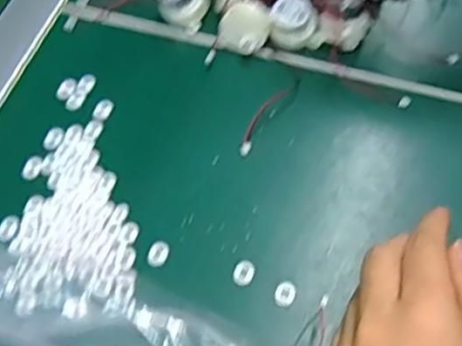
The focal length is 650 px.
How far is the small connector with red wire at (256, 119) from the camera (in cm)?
41.4
